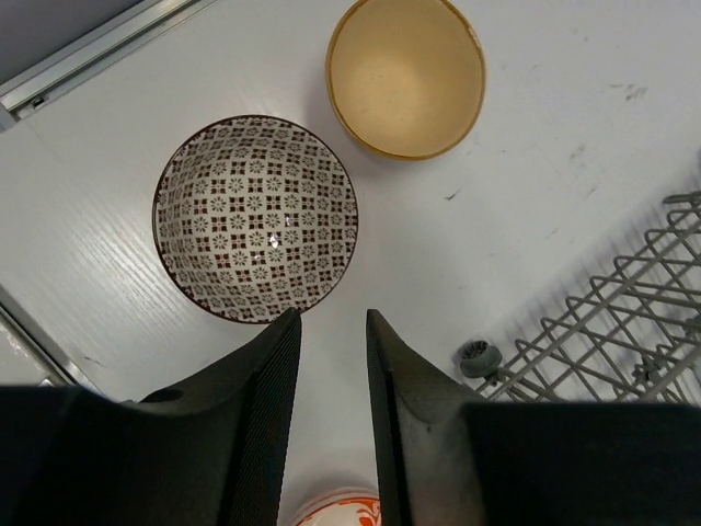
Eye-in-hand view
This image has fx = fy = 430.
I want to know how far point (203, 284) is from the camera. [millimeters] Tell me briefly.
From the lens, point (203, 284) is about 246 millimeters away.
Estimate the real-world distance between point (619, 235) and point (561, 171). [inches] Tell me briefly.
A string stretched from point (619, 235) to point (561, 171) would measure 3.5 inches.
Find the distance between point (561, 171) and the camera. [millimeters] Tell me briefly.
The estimated depth of point (561, 171) from the camera is 389 millimeters.
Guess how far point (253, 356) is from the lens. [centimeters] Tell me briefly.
The camera sees point (253, 356) at a depth of 9.7 centimeters.
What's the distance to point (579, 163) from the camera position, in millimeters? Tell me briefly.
In camera coordinates, point (579, 163) has a depth of 393 millimeters.
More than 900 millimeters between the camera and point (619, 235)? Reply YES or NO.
NO
